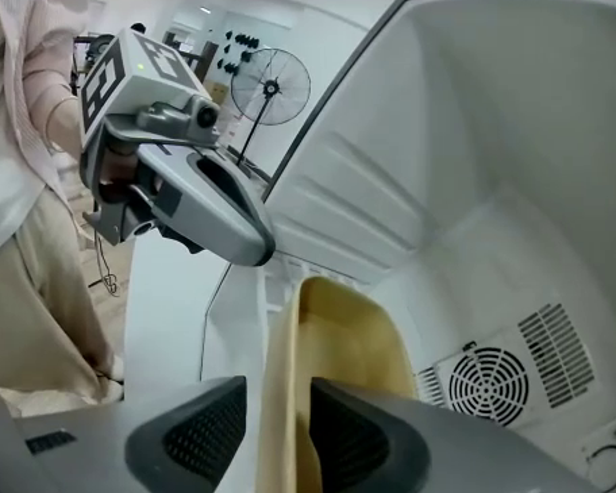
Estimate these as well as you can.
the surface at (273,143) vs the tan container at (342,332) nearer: the tan container at (342,332)
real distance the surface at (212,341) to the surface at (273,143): 2.26 metres
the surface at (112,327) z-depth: 0.78 metres
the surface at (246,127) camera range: 2.17 metres
